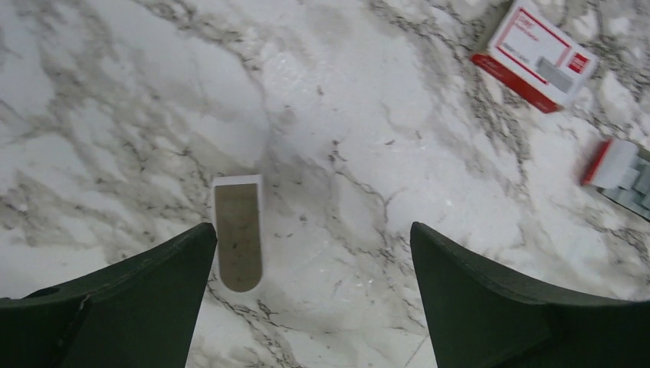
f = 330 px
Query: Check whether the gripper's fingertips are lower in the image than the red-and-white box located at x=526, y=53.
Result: Yes.
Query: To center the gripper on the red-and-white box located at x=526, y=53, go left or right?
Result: It's right for the red-and-white box located at x=526, y=53.
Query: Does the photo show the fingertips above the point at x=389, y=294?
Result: Yes.
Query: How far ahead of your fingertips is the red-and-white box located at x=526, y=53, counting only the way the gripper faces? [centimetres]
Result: Roughly 10.8 centimetres ahead of the tips.
